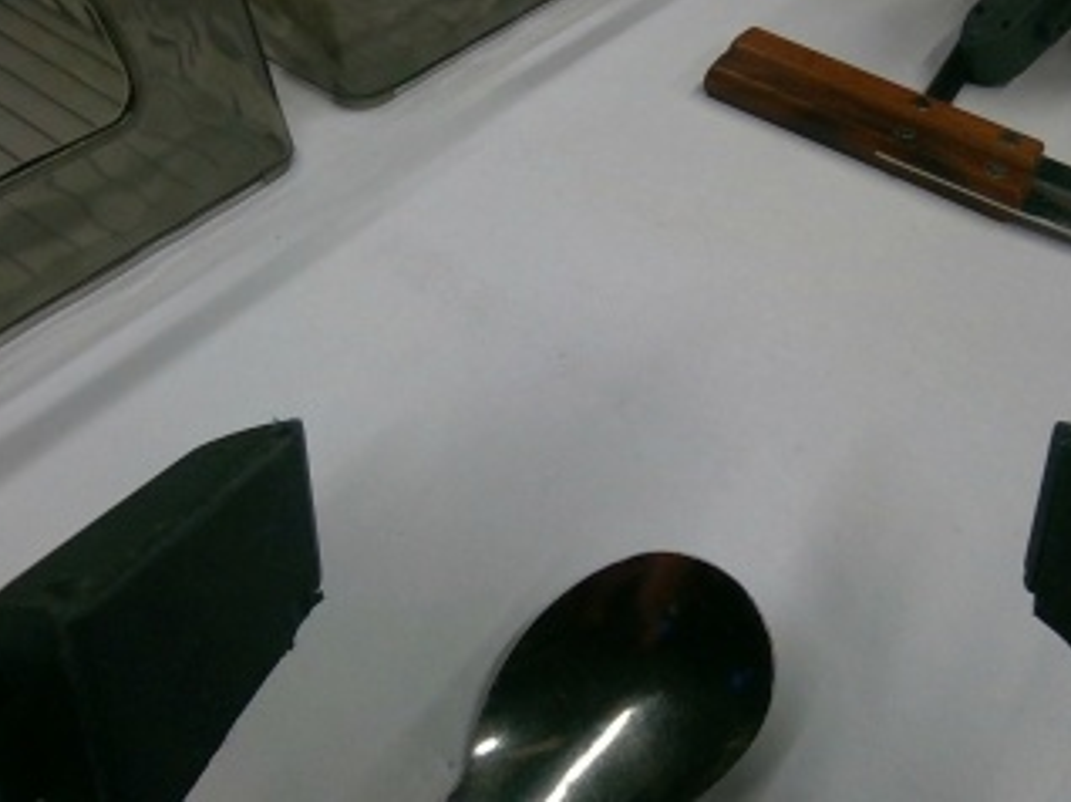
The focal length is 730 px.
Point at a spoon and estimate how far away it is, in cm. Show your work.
Pixel: (628, 695)
Edges: (496, 677), (772, 677)
Span in pixels = 772 - 496 = 276 px
True span ≈ 4.3 cm
Depth = focal length × true span / span in pixels = 730 × 4.3 / 276 = 11.4 cm
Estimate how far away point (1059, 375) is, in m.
0.170
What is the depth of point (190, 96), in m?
0.164
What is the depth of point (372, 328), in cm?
16.8
